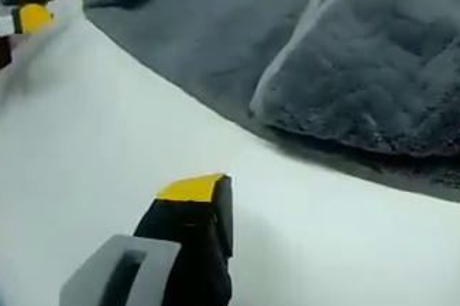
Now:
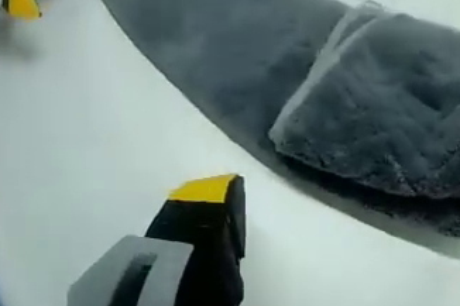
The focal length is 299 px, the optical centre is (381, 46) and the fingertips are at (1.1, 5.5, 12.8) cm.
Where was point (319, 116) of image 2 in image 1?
[296, 82]
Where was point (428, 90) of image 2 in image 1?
[409, 36]
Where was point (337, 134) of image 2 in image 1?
[314, 97]
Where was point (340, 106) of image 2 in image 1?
[316, 69]
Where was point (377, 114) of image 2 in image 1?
[355, 72]
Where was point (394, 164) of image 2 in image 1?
[371, 122]
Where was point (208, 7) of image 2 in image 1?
[194, 7]
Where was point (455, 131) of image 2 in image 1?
[436, 86]
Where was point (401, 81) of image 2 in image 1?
[383, 30]
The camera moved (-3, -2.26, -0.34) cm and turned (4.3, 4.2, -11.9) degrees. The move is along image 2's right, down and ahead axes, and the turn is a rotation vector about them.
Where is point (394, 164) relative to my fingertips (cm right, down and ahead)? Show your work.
Same point in image 1: (371, 122)
Lens distortion: small
With the camera's turn undone = (371, 122) rotated by (-4.3, -4.2, 11.9) degrees = (330, 141)
Shift in x = 330 - 394 = -64 px
Pixels from centre = 330 - 381 = -51 px
Depth = (focal length * move right - pixels from centre * move ahead) / shift = (299 * (-3) - (-51) * (-0.34)) / (-64) = (-897 - 17.34) / (-64) = -914.34 / (-64) = 14.3 cm
Right of the camera ~ 0.7 cm
Down from the camera ~ 5.9 cm
Offset = (right, down, depth) - fingertips = (0.7, 5.9, 14.3) - (1.1, 5.5, 12.8) = (-0.4, 0.4, 1.5) cm
Would the fingertips close on that exact spot? no
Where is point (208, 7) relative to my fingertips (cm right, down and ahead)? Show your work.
Same point in image 1: (194, 7)
Lens distortion: too large to triangulate
Depth by eye ~ 25.0 cm
Right of the camera ~ -16.6 cm
Down from the camera ~ -3.7 cm
Offset = (right, down, depth) - fingertips = (-16.6, -3.7, 25.0) - (1.1, 5.5, 12.8) = (-17.7, -9.2, 12.2) cm
Would the fingertips close on that exact spot? no
